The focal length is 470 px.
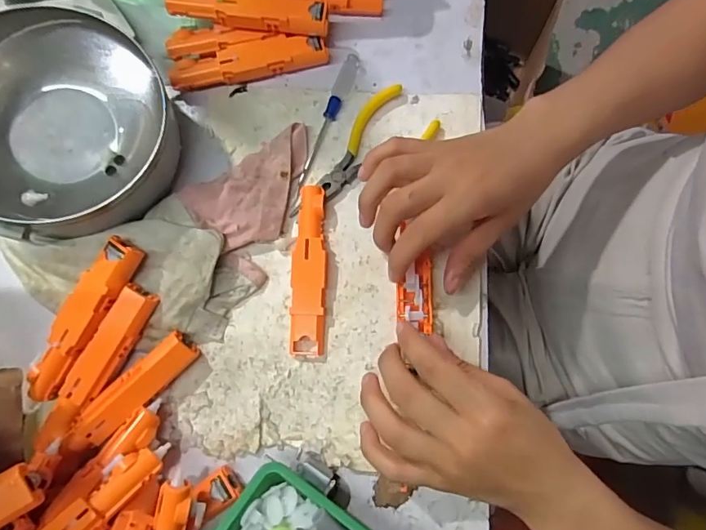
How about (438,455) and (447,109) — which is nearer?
(438,455)

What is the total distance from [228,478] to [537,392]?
0.929ft

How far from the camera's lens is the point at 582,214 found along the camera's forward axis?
41.0cm

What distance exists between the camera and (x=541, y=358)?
0.435 meters

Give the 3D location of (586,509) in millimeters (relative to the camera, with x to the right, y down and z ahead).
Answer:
(134, 141, 264)

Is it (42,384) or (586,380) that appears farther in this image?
(586,380)

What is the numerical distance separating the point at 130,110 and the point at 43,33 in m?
0.069

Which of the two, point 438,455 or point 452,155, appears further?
point 452,155

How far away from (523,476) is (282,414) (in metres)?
0.156

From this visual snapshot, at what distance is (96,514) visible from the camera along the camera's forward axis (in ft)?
0.843

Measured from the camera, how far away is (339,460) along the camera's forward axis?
0.309m

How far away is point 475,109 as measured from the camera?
1.177 ft

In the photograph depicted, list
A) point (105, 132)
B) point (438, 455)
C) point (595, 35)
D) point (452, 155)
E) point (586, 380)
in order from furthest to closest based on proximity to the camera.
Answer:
point (595, 35) > point (586, 380) > point (105, 132) > point (452, 155) > point (438, 455)

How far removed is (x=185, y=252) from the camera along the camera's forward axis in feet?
1.063

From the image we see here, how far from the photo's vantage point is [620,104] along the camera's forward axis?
31.4 cm

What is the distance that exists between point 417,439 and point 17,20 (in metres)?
0.361

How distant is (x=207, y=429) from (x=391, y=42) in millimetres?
323

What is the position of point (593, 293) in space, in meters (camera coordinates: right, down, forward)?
(0.191, 0.023, 0.366)

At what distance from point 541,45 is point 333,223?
2.908ft

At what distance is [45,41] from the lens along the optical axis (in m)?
0.318

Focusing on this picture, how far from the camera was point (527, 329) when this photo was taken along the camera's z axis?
17.71 inches

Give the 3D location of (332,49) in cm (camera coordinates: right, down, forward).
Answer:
(-1.6, -17.2, 37.8)

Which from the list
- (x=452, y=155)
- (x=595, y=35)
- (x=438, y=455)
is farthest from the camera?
(x=595, y=35)
